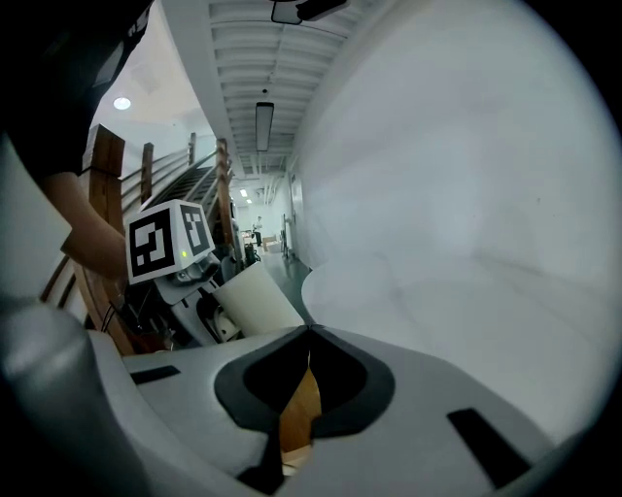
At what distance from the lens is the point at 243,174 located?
3902 mm

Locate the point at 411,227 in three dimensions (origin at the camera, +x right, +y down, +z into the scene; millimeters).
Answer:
(563, -125, 728)

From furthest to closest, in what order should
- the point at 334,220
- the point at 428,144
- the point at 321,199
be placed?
the point at 321,199 → the point at 334,220 → the point at 428,144

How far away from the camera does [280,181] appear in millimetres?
4343

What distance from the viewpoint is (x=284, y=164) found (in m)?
3.956

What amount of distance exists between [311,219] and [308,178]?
696mm

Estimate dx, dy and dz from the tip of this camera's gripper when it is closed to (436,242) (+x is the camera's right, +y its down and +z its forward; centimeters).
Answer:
(61.9, -9.1, 48.2)

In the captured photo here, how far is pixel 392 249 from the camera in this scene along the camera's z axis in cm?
89.7

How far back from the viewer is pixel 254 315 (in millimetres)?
151

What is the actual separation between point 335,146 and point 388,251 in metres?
1.189

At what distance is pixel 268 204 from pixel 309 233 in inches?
104.81

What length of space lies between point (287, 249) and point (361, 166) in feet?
11.731

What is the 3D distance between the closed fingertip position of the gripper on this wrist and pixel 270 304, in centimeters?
6.8

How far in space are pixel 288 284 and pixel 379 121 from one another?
8.263ft

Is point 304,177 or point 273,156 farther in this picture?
point 273,156

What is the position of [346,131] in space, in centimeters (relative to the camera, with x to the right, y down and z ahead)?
(31.8, -107.7, 110.2)

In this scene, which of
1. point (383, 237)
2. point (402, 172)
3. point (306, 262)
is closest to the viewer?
point (402, 172)

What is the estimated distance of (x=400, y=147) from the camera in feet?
2.182

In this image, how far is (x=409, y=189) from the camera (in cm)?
69.1

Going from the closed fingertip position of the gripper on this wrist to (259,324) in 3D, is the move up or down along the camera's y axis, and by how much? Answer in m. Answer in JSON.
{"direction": "down", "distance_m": 0.033}

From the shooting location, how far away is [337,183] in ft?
4.722

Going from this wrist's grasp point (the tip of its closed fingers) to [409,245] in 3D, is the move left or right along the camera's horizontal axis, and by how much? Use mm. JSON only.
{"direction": "right", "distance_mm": 575}

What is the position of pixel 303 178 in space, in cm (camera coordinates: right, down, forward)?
(-14.2, -132.1, 253.7)

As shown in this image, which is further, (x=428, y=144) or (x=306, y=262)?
(x=306, y=262)

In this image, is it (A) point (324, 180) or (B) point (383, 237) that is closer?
(B) point (383, 237)

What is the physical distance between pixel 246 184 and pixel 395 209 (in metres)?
4.660

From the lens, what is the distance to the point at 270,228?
15.489ft
